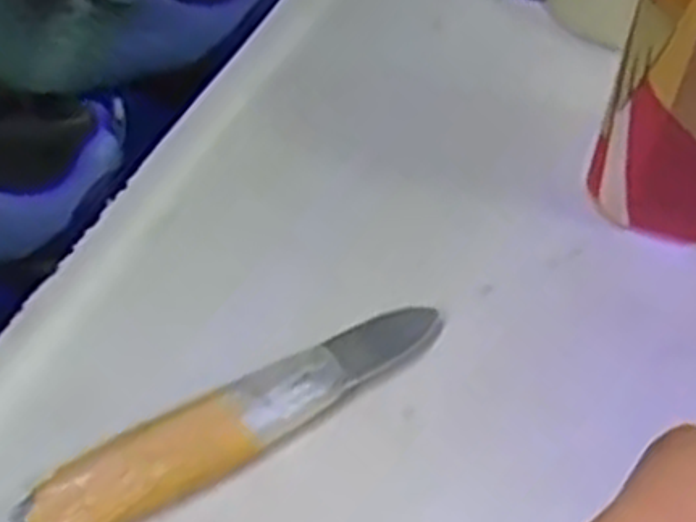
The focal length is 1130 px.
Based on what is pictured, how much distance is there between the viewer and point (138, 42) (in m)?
0.602

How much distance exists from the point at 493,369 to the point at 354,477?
0.237 ft

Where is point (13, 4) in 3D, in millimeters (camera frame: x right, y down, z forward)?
(-181, -139, 612)

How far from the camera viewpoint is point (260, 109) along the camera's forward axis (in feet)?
1.684

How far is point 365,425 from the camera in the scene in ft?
1.349

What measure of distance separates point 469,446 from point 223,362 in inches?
3.97

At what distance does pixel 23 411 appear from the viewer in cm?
41.7

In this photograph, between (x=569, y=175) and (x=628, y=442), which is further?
(x=569, y=175)

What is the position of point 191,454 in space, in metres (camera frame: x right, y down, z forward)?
(-0.054, 0.067, 0.388)

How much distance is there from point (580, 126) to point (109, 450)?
25.1cm

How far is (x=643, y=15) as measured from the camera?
0.410 m

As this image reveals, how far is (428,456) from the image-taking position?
1.352 feet

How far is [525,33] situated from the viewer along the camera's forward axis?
547mm

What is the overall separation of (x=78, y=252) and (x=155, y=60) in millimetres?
174

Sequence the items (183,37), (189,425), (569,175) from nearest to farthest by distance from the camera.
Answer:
(189,425) < (569,175) < (183,37)

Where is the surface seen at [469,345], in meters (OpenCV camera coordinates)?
(0.047, 0.033, 0.439)

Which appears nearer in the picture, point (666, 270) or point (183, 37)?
point (666, 270)

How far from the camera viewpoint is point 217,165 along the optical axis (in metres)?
0.496

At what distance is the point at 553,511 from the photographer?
0.405 m

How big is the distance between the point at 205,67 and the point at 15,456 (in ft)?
0.887

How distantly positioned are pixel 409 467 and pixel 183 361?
0.099 meters

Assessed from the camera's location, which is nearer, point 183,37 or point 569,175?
point 569,175

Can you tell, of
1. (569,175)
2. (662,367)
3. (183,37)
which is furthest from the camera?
(183,37)
